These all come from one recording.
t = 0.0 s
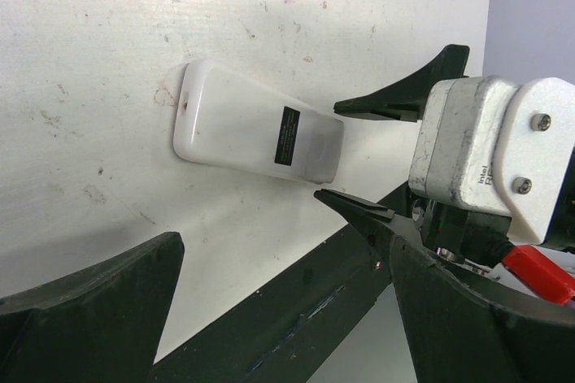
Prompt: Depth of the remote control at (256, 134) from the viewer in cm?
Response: 21 cm

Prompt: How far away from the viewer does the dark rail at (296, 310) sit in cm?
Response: 31 cm

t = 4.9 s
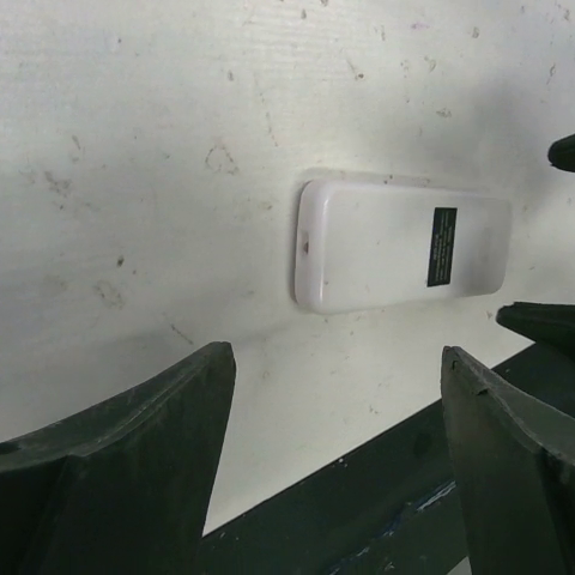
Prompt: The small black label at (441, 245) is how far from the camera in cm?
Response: 24 cm

